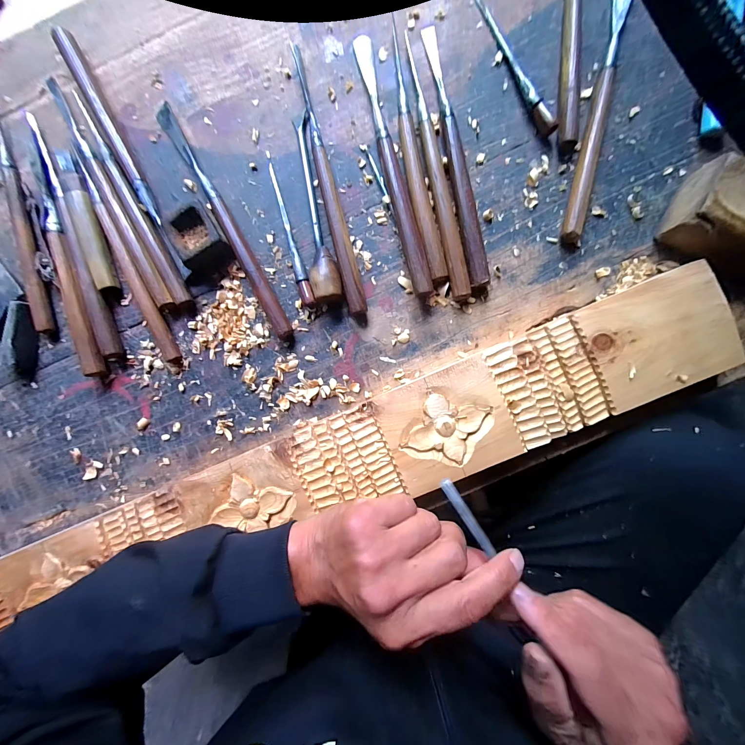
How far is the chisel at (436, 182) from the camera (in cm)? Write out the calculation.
Edges: (407, 34), (460, 300)
True span ≈ 26.0 cm
Span in the image = √((460 − 407)² + (300 − 34)²) = 271 px
Focal length ≈ 310 px
Depth = focal length × true span ÷ span in the image = 310 × 26.0 ÷ 271 = 29.7 cm
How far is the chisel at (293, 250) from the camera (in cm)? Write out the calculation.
Edges: (268, 160), (313, 309)
True span ≈ 15.5 cm
Span in the image = √((313 − 268)² + (309 − 160)²) = 156 px
Depth = focal length × true span ÷ span in the image = 310 × 15.5 ÷ 156 = 30.8 cm
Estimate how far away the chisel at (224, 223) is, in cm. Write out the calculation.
Edges: (160, 105), (292, 343)
True span ≈ 27.0 cm
Span in the image = √((292 − 160)² + (343 − 105)²) = 272 px
Depth = focal length × true span ÷ span in the image = 310 × 27.0 ÷ 272 = 30.8 cm
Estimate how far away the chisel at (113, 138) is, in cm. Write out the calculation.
Edges: (56, 25), (183, 279)
True span ≈ 28.1 cm
Span in the image = √((183 − 56)² + (279 − 25)²) = 284 px
Depth = focal length × true span ÷ span in the image = 310 × 28.1 ÷ 284 = 30.7 cm
